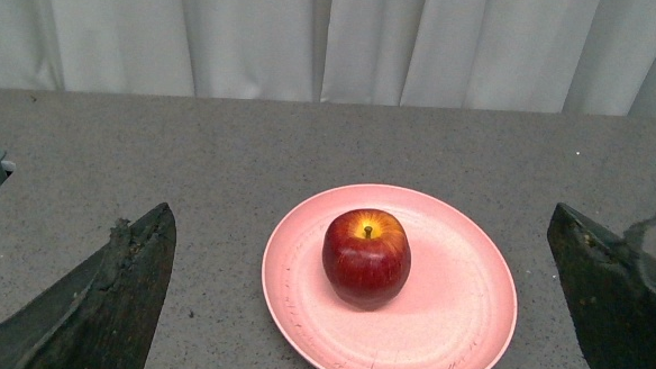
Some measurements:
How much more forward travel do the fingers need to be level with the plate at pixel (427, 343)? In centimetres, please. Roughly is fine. 16 centimetres
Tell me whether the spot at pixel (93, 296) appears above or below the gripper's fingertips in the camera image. below
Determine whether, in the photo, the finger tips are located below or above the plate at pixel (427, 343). above
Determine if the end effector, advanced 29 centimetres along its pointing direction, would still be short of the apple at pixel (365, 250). no
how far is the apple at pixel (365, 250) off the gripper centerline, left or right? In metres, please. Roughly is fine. right by 0.03 metres
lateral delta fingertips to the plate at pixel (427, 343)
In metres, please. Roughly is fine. right by 0.08 metres
